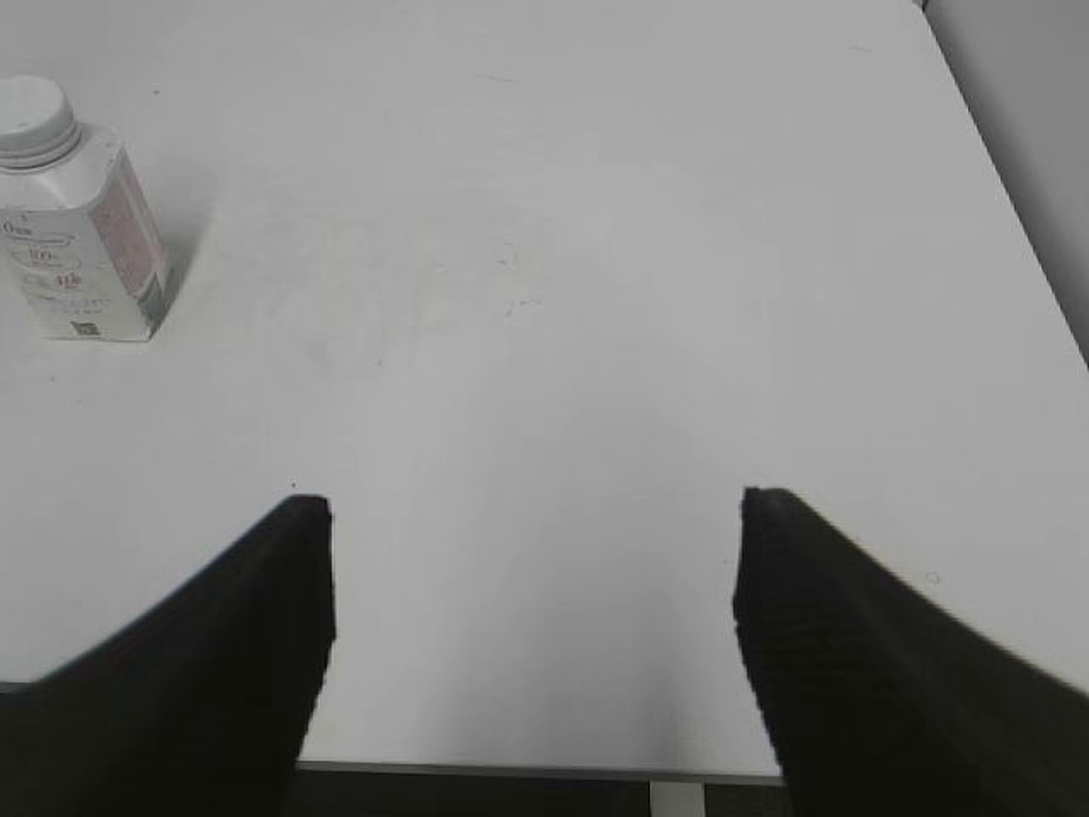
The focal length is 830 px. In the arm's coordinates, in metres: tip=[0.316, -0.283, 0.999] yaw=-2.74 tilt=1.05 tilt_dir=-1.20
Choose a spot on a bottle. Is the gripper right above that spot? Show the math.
Bottle: pixel (75, 239)
Spot straight below the gripper: (499, 816)
Offset right in the image ≈ -0.190 m
Offset up in the image ≈ 0.220 m
Image right, in the arm's axes = (cos(yaw), sin(yaw)) = (cos(-2.74), sin(-2.74)) = (-0.920, -0.391)
Image up, in the arm's axes = (-sin(yaw), cos(yaw)) = (0.391, -0.920)
Move = offset right × image right + offset up × image up = -0.190 × (-0.920, -0.391) + 0.220 × (0.391, -0.920) = (0.261, -0.128) m
New position = tip + move = (0.316, -0.283) + (0.261, -0.128) = (0.577, -0.411) m
Length of the move = √(0.261² + (-0.128)²) = 0.291 m
Lined up (within 0.02 m)? 0.291 ≥ 0.02, so no
